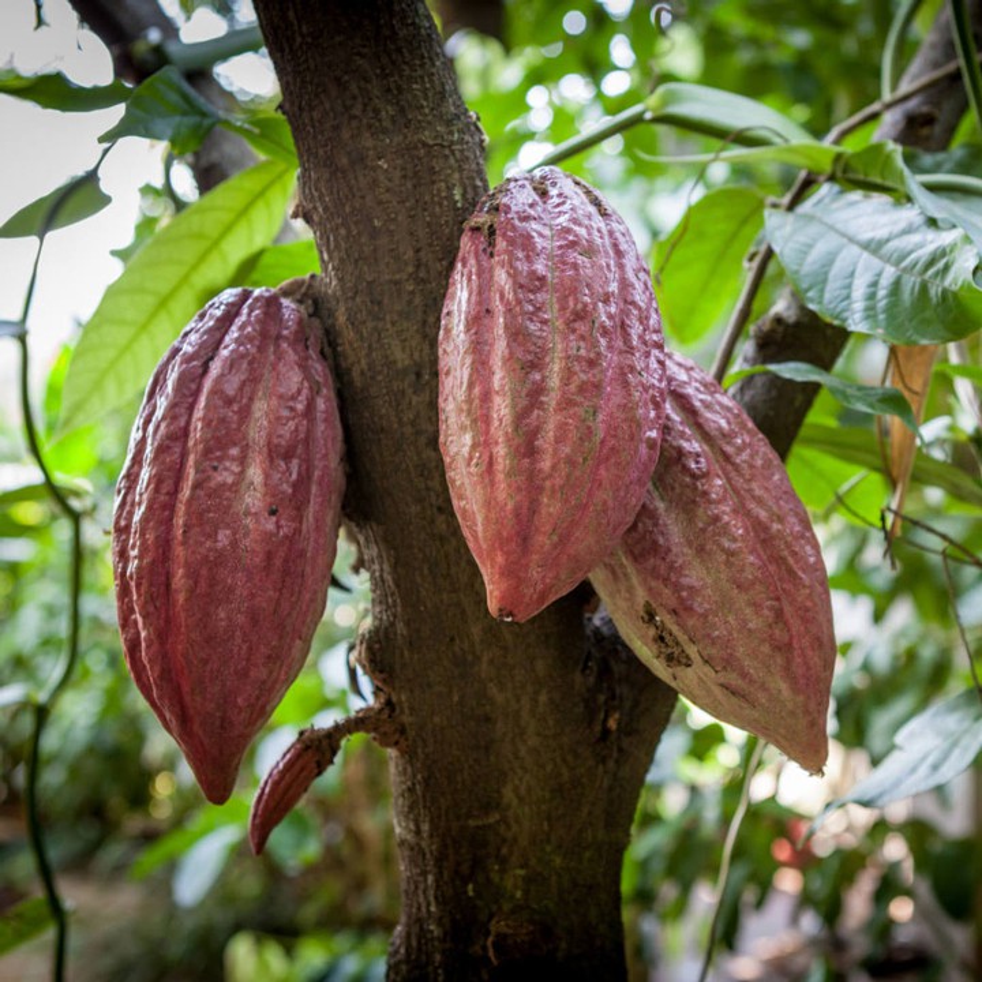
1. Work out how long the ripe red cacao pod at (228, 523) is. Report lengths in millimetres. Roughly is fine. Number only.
167
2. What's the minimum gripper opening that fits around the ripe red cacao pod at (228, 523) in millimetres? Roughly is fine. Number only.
72
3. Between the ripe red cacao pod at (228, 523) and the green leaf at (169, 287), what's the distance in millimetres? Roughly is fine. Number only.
208
